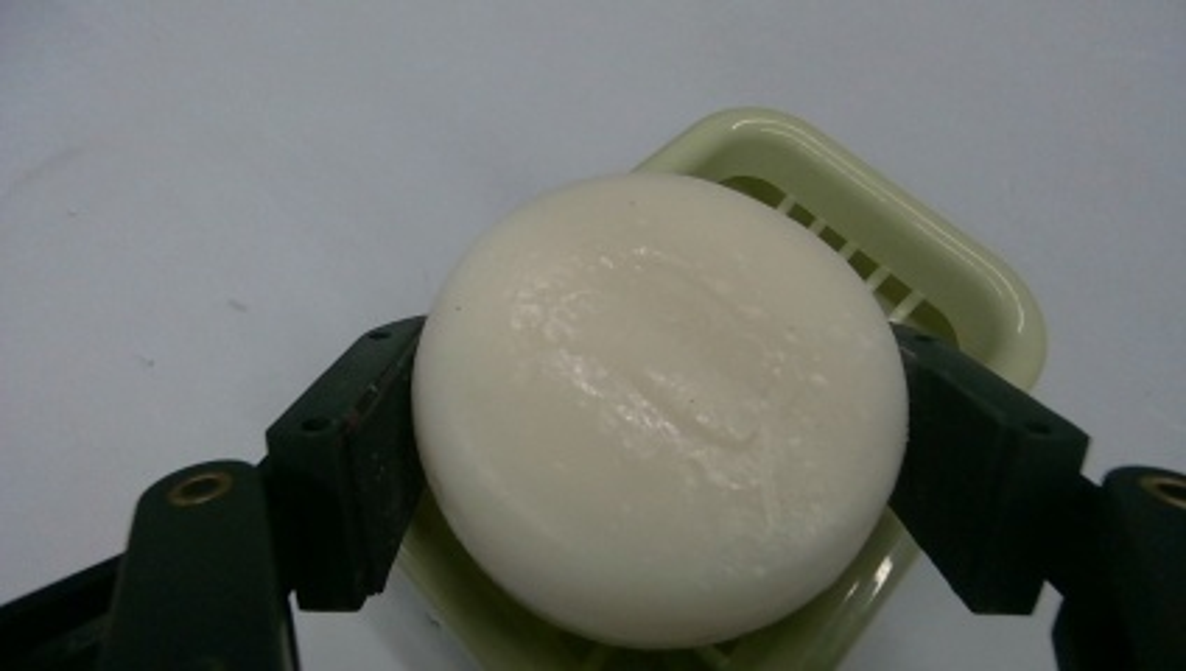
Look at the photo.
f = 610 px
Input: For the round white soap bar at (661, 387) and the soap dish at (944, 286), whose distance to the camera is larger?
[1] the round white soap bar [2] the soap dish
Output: [2]
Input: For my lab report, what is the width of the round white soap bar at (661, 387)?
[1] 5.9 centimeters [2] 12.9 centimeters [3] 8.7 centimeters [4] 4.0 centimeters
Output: [1]
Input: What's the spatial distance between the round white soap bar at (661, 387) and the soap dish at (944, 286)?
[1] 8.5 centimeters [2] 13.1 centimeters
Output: [1]
